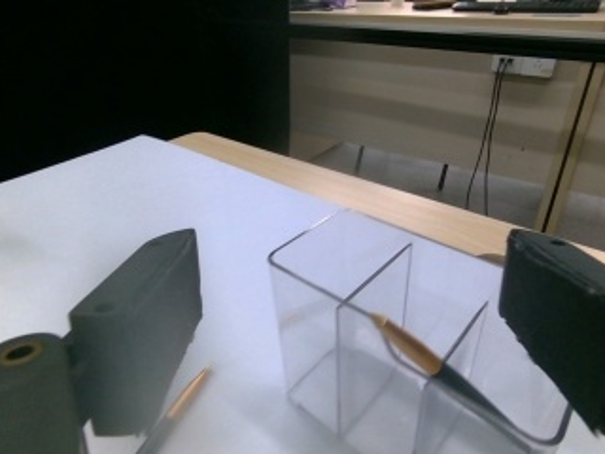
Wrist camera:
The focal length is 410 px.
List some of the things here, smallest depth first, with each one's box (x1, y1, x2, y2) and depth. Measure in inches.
clear acrylic organizer: [268, 210, 567, 454]; 8.9 in
white power outlet: [520, 57, 556, 78]; 47.4 in
white power outlet: [492, 55, 524, 74]; 48.2 in

